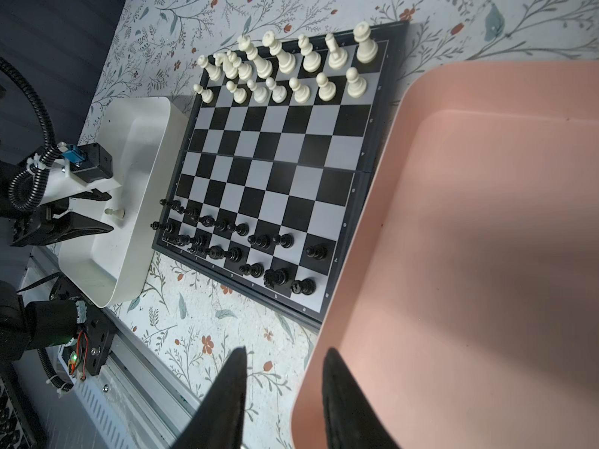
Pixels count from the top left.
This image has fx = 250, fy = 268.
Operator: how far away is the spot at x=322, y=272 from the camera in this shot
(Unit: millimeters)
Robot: Roughly 207 millimeters
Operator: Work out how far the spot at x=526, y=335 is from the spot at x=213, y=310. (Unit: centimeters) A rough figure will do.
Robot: Roughly 26 centimeters
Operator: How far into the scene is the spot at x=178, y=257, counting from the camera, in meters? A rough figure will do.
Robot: Roughly 0.28 meters
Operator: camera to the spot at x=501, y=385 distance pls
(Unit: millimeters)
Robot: Roughly 163 millimeters
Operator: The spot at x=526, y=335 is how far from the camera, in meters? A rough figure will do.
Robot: Roughly 0.16 meters
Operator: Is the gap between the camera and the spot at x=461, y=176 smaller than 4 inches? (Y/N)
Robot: N
